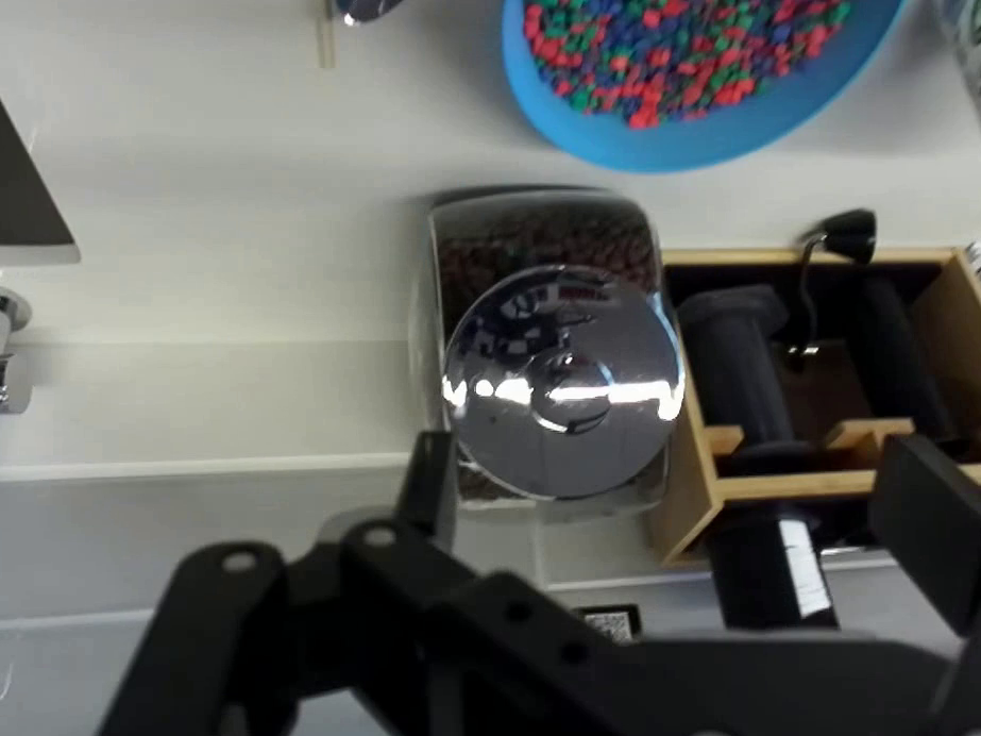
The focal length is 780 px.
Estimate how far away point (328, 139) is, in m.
0.445
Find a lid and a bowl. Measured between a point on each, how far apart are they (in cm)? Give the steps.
Lid: pixel (564, 370), depth ~ 39.6 cm
Bowl: pixel (673, 147), depth ~ 40.8 cm
Offset in the image plane ~ 13.0 cm
Depth offset = 40.8 - 39.6 = 1.2 cm
Total distance = sqrt(offset in the image plane**2 + depth offset**2) = sqrt(13.0**2 + 1.2**2) = 13.1 cm
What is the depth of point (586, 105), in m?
0.389
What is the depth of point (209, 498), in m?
0.550
